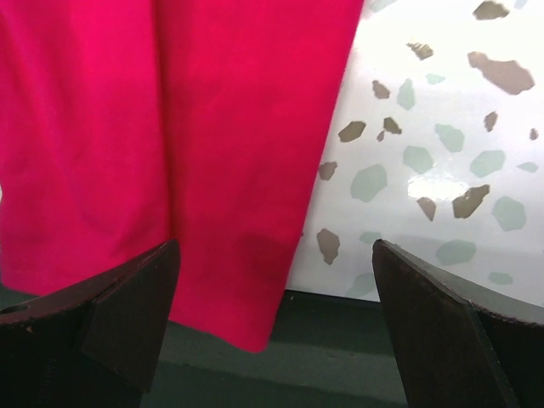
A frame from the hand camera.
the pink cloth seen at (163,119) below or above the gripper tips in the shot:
above
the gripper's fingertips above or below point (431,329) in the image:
above
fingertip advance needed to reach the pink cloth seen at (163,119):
0.064 m
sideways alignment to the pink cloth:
0.058 m left
